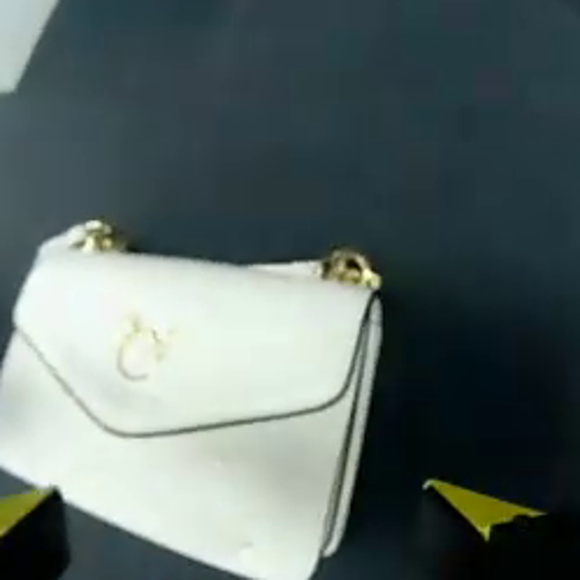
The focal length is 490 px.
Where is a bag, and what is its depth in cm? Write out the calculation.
Pixel: (191, 397)
Opposite edges: (150, 541), (216, 263)
Apparent span = √((216 - 150)² + (541 - 263)²) = 286 px
Real span ≈ 13.4 cm
Depth = focal length · real span / apparent span = 490 · 13.4 / 286 = 23.0 cm
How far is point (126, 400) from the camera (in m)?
0.23
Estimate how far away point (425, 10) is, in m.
0.26
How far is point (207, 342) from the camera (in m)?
0.22
